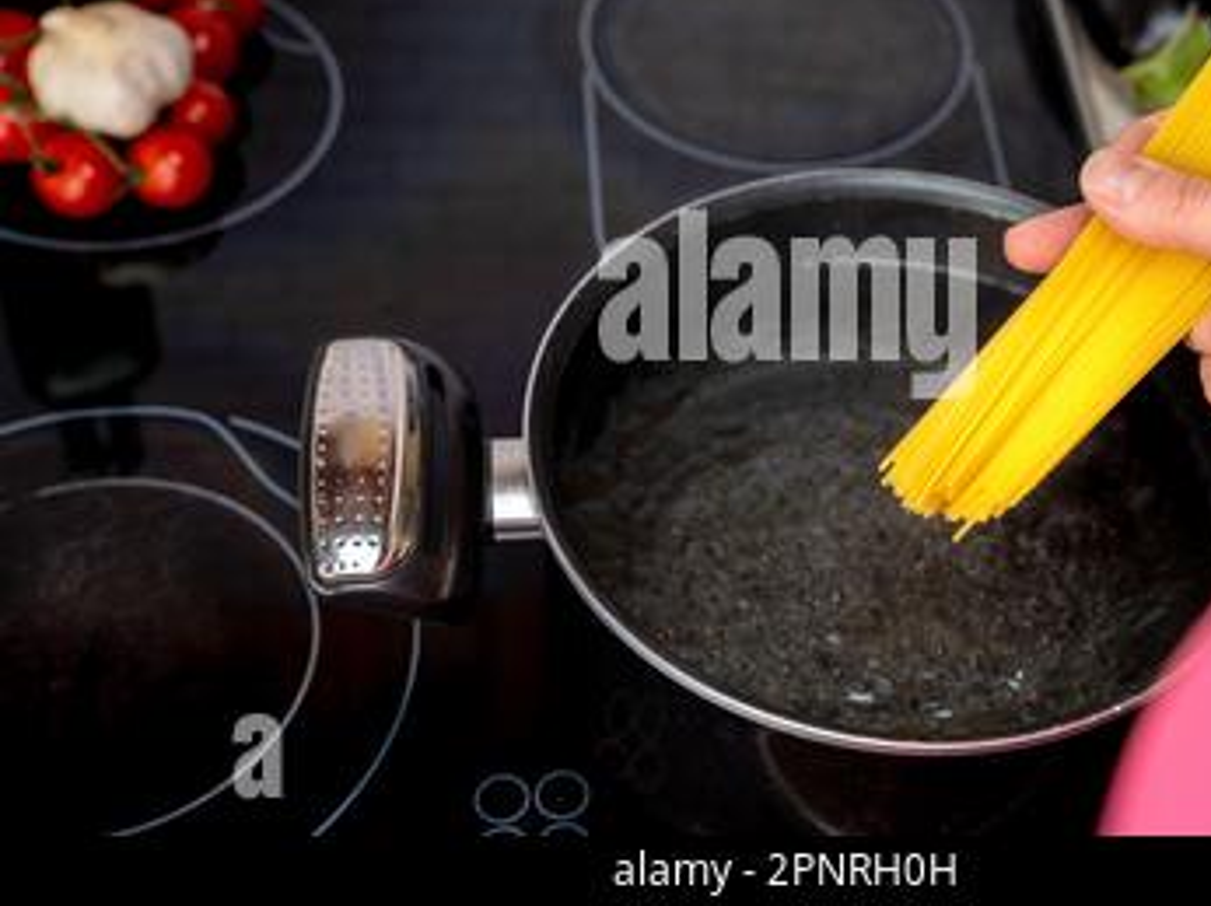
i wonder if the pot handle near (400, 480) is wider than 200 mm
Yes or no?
no
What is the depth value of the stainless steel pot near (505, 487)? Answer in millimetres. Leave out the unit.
787
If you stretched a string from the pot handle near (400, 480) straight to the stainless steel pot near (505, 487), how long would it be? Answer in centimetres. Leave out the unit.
3.4
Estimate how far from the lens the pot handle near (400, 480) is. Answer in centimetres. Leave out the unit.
76.7
